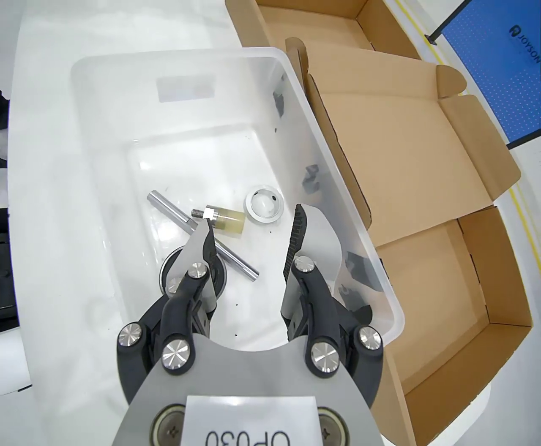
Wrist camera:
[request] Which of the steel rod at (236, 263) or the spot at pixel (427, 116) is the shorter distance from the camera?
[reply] The steel rod at (236, 263) is closer.
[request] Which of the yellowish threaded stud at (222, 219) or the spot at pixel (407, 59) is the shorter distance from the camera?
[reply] The yellowish threaded stud at (222, 219) is closer.
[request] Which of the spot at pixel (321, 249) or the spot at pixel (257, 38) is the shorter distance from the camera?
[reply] The spot at pixel (321, 249) is closer.
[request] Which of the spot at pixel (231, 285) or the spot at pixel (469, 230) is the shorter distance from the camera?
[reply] The spot at pixel (231, 285) is closer.
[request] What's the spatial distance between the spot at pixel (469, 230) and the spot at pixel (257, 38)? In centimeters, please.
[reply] It comes to 47.3 centimetres.
